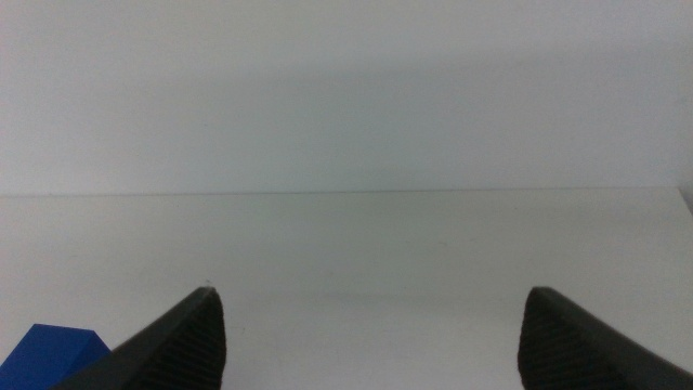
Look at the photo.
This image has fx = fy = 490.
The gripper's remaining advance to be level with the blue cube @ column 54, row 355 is 161 mm.
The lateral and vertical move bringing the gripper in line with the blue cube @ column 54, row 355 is 196 mm left and 137 mm down.
